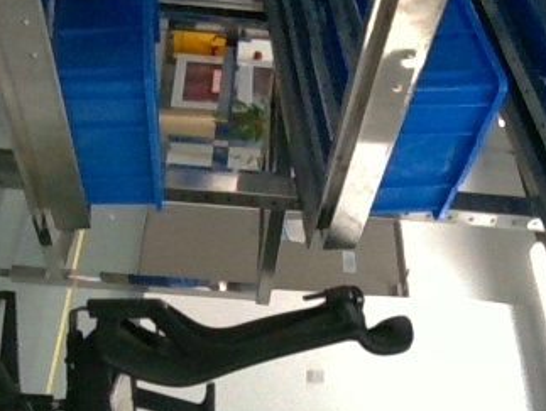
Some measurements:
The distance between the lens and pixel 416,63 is 88.5 cm.
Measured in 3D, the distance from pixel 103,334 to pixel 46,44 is 92.1 cm.
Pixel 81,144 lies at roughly 120.1 cm from the camera.
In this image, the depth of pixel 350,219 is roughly 111.8 cm.
